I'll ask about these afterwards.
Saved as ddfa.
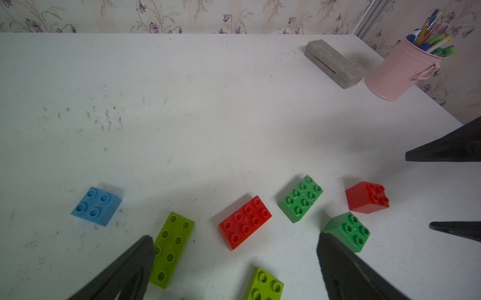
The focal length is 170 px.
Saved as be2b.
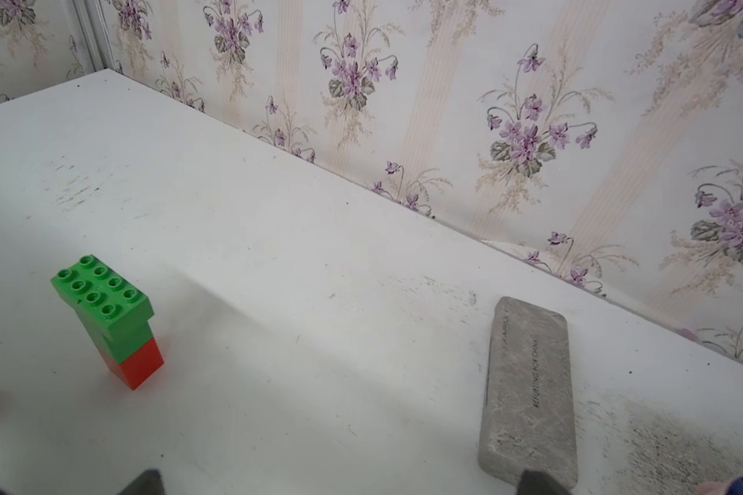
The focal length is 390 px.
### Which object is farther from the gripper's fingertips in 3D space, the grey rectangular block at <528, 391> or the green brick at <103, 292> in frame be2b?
The grey rectangular block

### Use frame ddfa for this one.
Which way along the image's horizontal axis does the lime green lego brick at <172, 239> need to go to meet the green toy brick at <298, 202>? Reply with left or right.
Right

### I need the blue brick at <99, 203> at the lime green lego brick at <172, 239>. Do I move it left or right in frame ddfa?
Right

